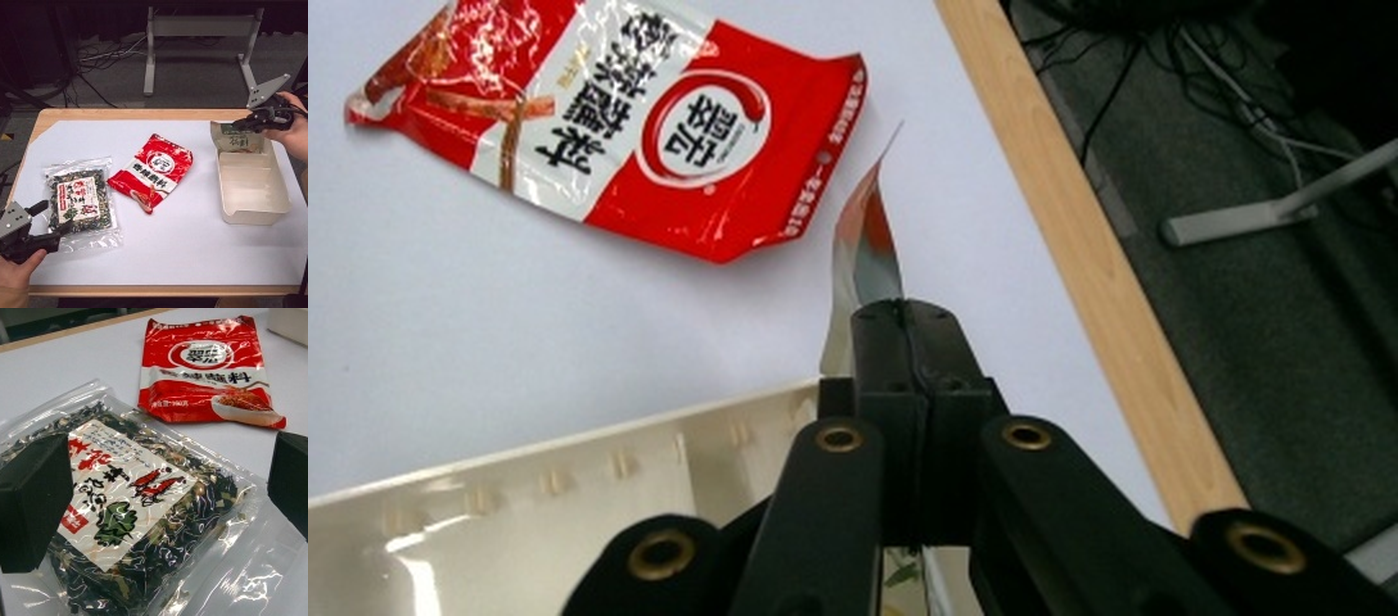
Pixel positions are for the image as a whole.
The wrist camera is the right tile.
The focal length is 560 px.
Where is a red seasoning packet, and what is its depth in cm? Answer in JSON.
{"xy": [618, 120], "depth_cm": 29.0}
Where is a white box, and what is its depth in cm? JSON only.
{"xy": [565, 501], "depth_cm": 22.5}
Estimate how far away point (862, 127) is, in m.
0.34
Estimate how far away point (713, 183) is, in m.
0.28
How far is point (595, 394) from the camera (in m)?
0.25
